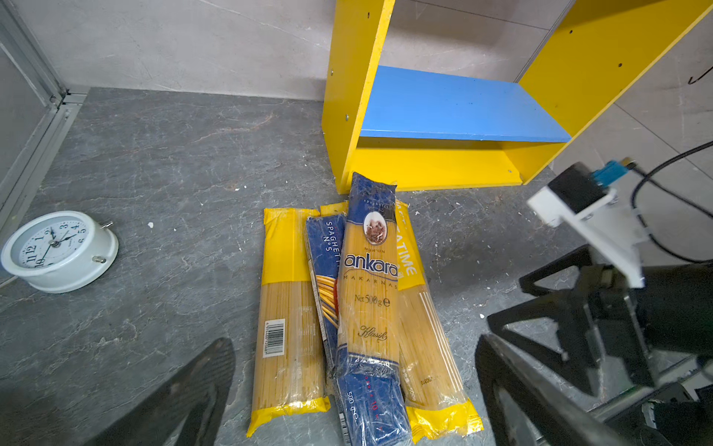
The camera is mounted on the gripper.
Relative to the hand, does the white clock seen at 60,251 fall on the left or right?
left
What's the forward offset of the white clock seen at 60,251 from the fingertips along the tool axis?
0.185 m
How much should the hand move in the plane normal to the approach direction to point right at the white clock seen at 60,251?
0.345 m to the left and 0.084 m down
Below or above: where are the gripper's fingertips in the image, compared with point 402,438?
above
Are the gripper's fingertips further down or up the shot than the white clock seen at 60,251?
down
